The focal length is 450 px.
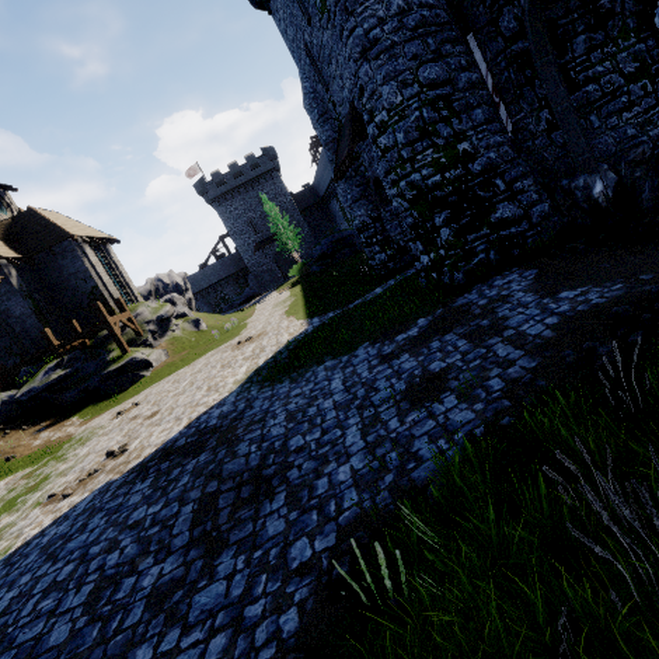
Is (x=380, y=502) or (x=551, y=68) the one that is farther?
(x=551, y=68)

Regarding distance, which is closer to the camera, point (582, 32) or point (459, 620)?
point (459, 620)

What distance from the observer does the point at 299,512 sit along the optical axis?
5.98 m

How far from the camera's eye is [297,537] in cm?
549

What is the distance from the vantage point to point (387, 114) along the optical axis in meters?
11.8

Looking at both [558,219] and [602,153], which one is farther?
[558,219]

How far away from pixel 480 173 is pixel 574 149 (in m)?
2.32

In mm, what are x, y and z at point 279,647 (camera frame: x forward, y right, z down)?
(4044, -395, 2646)

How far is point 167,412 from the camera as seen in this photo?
1429 cm

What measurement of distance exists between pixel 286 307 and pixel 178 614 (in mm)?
21031

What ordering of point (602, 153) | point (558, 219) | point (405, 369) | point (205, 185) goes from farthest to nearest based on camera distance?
point (205, 185)
point (558, 219)
point (602, 153)
point (405, 369)

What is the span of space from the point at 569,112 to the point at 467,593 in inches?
436

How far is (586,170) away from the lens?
10507mm

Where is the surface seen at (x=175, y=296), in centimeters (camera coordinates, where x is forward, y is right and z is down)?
(3496, -1147, -264)

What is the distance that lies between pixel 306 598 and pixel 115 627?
2652mm

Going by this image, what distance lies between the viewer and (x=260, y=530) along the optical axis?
6078mm

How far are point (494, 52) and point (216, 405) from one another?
486 inches

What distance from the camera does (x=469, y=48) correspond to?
39.9 feet

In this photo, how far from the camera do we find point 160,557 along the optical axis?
6643 mm

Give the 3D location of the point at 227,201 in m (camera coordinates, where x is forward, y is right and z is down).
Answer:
(60.98, -13.59, -17.58)

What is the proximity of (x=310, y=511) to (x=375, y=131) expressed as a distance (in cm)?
1041

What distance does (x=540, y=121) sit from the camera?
11405 millimetres

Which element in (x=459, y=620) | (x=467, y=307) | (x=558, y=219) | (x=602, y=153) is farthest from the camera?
(x=558, y=219)
